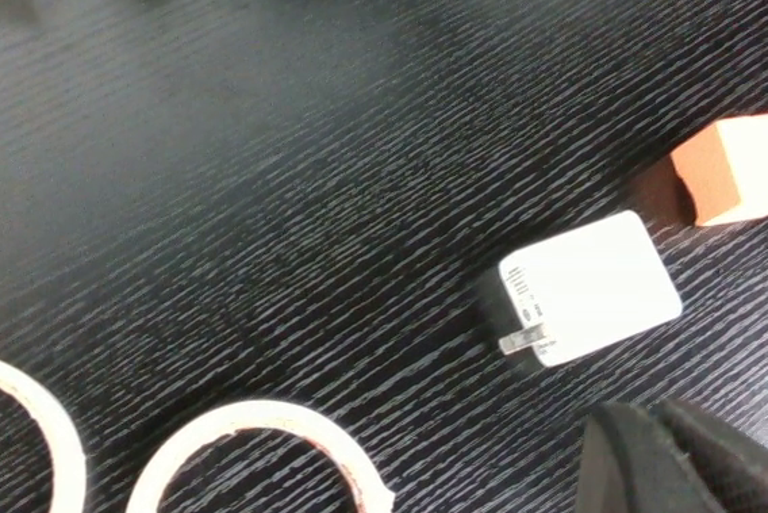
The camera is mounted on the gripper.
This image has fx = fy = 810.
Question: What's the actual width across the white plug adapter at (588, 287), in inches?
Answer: Approximately 1.8 in

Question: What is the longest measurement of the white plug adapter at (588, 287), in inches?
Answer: Approximately 2.8 in

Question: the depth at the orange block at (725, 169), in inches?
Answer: Approximately 13.3 in

